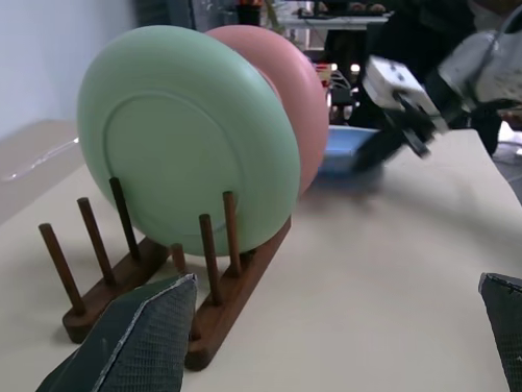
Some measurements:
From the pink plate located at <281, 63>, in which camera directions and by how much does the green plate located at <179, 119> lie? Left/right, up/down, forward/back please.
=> left 0.07 m; down 0.07 m; back 0.07 m
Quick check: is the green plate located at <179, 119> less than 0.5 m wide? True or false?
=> true
